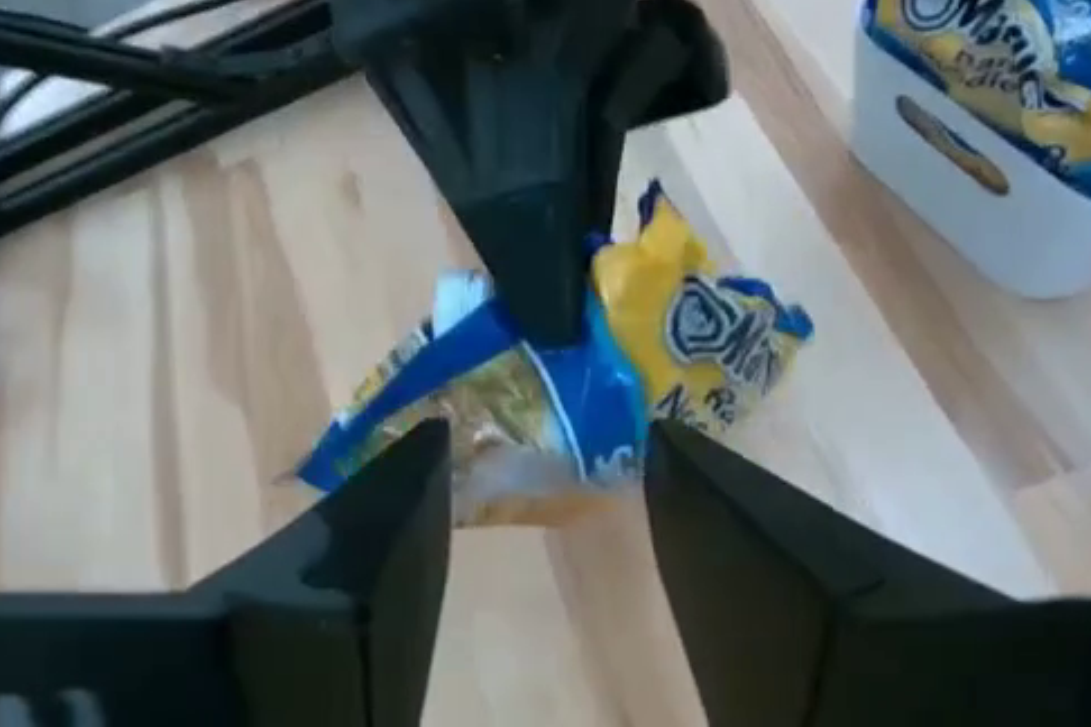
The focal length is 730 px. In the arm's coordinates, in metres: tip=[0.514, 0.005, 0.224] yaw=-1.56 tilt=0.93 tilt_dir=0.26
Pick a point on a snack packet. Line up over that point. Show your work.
Snack packet: pixel (546, 409)
Spot straight below the gripper: (674, 639)
Error right in the image ≈ -0.008 m
Error up in the image ≈ 0.023 m
Image right, in the arm's axes = (cos(yaw), sin(yaw)) = (cos(-1.56), sin(-1.56)) = (0.011, -1.000)
Image up, in the arm's axes = (-sin(yaw), cos(yaw)) = (1.000, 0.011)
Move = error right · image right + error up · image up = -0.008 · (0.011, -1.000) + 0.023 · (1.000, 0.011) = (0.023, 0.008) m
New position = tip + move = (0.514, 0.005) + (0.023, 0.008) = (0.537, 0.013) m
Distance to move = √(0.023² + 0.008²) = 0.024 m
Lined up already (within 0.02 m)? 0.024 ≥ 0.02, so no
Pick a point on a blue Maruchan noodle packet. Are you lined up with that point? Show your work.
Blue Maruchan noodle packet: pixel (964, 16)
Spot straight below the gripper: (674, 639)
Error right in the image ≈ 0.130 m
Error up in the image ≈ 0.176 m
Image right, in the arm's axes = (cos(yaw), sin(yaw)) = (cos(-1.56), sin(-1.56)) = (0.011, -1.000)
Image up, in the arm's axes = (-sin(yaw), cos(yaw)) = (1.000, 0.011)
Move = error right · image right + error up · image up = 0.130 · (0.011, -1.000) + 0.176 · (1.000, 0.011) = (0.177, -0.128) m
New position = tip + move = (0.514, 0.005) + (0.177, -0.128) = (0.691, -0.123) m
Distance to move = √(0.177² + (-0.128)²) = 0.218 m
Lined up (within 0.02 m)? 0.218 ≥ 0.02, so no
